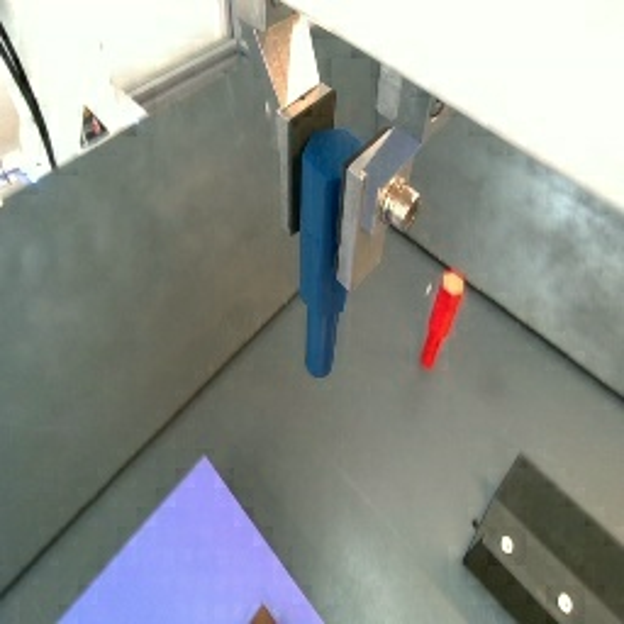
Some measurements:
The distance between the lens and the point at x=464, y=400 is 41.5 centimeters.
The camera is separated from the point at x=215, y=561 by 28.3 centimeters.
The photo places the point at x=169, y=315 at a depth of 39.1 centimeters.
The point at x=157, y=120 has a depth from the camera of 38.6 centimeters.
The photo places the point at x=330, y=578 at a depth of 32.8 centimeters.
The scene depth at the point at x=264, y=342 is 44.8 centimeters.
